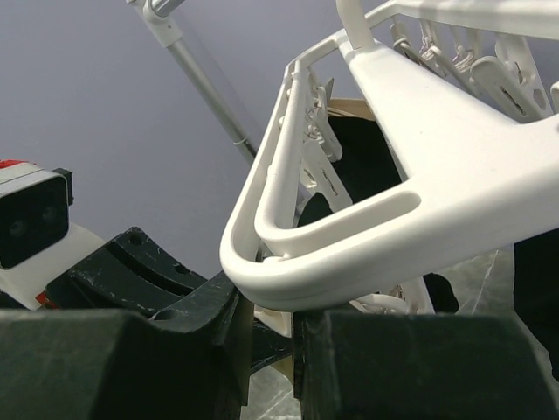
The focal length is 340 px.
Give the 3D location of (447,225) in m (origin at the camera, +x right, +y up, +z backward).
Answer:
(0.036, -0.004, -0.076)

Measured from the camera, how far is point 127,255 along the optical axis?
18.9cm

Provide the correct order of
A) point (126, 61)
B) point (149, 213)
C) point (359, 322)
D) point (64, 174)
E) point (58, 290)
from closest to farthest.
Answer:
point (359, 322) < point (58, 290) < point (64, 174) < point (126, 61) < point (149, 213)

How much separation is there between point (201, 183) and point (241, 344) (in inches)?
30.45

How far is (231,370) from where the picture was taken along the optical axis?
0.274 feet

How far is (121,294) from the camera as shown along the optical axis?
17.1 centimetres

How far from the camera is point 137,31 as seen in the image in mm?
704

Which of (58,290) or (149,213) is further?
(149,213)

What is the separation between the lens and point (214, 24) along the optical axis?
700 mm

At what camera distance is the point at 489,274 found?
55.6cm

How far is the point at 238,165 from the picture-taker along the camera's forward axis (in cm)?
88.7

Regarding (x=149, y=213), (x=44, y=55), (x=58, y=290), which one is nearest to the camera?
(x=58, y=290)

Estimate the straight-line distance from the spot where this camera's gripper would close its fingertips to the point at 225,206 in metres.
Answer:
0.754

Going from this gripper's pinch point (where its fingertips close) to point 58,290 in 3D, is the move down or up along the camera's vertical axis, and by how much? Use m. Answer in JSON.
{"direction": "down", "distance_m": 0.021}

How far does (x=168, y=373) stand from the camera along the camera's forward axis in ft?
0.162

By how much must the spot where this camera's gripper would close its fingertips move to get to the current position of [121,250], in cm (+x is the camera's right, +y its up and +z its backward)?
(-8.6, -0.5, -4.0)

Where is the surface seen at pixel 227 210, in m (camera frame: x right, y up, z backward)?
(-0.152, -0.006, -0.894)

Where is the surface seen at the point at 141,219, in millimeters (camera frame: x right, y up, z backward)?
(-330, -25, -778)

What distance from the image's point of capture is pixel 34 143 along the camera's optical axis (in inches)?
25.33

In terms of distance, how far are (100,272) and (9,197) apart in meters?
0.054

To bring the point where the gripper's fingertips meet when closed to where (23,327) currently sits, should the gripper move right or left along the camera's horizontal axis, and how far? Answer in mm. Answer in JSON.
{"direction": "left", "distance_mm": 20}

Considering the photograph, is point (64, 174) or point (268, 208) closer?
point (268, 208)

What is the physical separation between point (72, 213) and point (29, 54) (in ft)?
0.989

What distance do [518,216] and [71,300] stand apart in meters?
0.185

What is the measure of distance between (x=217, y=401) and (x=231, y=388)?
0.043 ft

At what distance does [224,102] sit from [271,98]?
1.183 feet

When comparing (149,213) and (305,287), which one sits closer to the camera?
(305,287)
